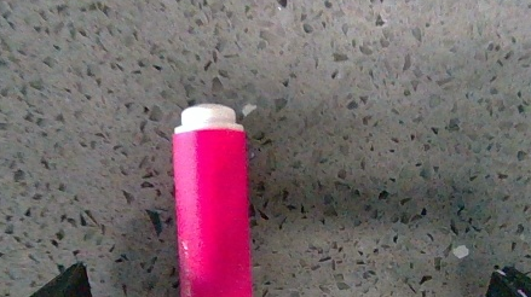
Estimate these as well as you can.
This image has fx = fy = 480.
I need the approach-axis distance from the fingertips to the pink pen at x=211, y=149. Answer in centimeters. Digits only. 0.9
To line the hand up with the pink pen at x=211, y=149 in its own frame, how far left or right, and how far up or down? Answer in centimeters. left: 1.4; up: 2.6
